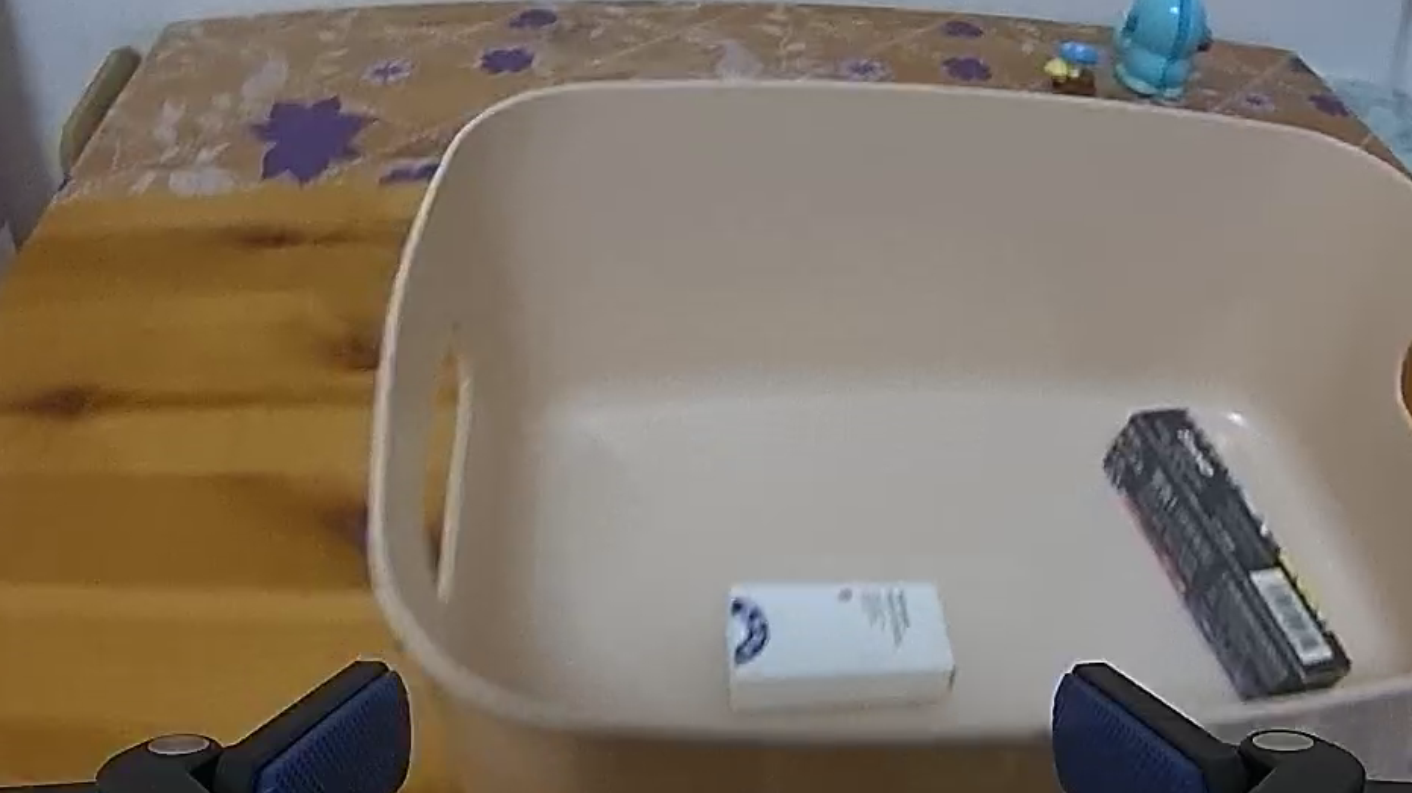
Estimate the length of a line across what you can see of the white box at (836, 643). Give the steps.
True size ≈ 6.0 cm
Opposite edges: (727, 647), (948, 639)
Size in the image = √((948 - 727)² + (647 - 639)²) = 221 px
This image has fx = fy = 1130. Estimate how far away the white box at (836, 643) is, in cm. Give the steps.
Depth = focal length × true size / size in the image = 1130 × 6.0 / 221 = 30.7 cm
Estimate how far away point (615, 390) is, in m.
0.369
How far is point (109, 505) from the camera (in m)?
0.332
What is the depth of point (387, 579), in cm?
17.4
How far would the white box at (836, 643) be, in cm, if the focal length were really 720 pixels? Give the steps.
Depth = focal length × true size / size in the image = 720 × 6.0 / 221 = 19.5 cm
